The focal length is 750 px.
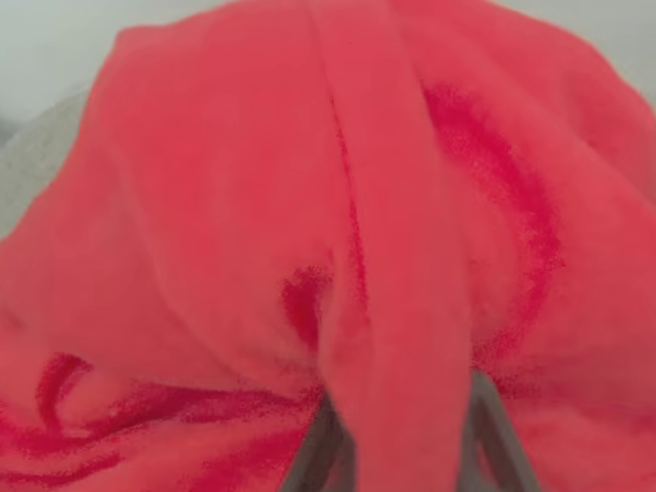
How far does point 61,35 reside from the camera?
1.971ft

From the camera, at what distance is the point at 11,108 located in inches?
27.32

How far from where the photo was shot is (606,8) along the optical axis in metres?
0.45

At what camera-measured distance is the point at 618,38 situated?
468 millimetres
